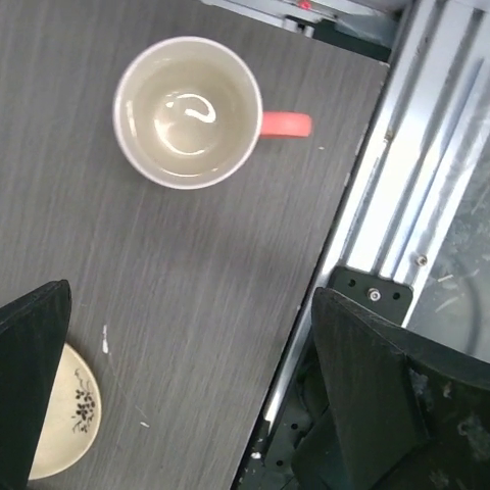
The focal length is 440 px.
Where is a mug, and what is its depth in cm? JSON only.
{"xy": [192, 121], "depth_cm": 33.9}
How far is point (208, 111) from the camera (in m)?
0.34
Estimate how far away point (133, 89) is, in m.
0.25
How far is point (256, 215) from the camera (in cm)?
36.2
